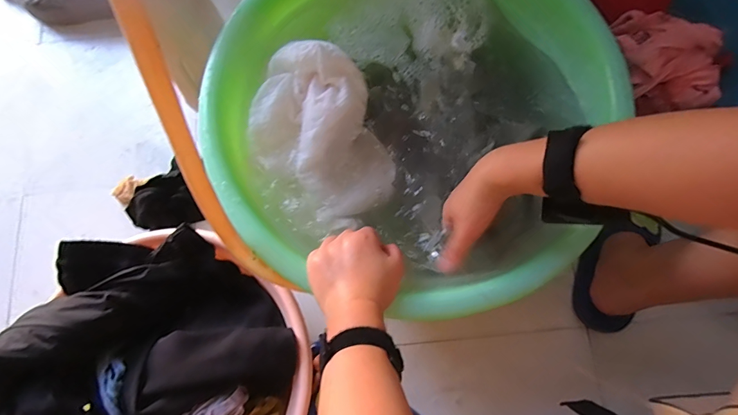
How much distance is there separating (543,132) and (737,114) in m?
0.284

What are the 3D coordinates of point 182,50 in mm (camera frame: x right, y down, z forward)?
(-266, -225, 567)

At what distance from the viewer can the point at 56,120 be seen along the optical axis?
0.706 m

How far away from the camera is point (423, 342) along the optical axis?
613 mm

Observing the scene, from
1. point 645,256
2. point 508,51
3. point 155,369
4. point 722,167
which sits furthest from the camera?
point 508,51

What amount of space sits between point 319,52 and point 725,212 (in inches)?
15.72

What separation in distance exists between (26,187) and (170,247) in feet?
1.300

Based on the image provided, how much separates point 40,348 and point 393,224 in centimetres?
38.7

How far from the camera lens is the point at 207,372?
1.449 ft

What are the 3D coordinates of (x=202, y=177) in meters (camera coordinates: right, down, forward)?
(-0.149, -0.027, 0.353)

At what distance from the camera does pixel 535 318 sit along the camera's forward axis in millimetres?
622

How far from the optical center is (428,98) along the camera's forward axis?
51.4 cm

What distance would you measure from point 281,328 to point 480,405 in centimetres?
32.7

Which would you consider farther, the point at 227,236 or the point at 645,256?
the point at 645,256

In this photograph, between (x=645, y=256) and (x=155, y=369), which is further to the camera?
(x=645, y=256)

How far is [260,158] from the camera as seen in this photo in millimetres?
481

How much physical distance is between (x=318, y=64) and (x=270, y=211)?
0.601 feet

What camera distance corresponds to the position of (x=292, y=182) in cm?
48.6

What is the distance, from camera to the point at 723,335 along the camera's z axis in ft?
1.718

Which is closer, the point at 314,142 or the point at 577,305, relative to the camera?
the point at 314,142

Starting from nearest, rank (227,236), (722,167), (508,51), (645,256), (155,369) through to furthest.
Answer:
(722,167) < (227,236) < (155,369) < (645,256) < (508,51)

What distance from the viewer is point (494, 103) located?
53.1 centimetres

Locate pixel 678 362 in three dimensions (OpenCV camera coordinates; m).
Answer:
(0.426, 0.213, 0.544)
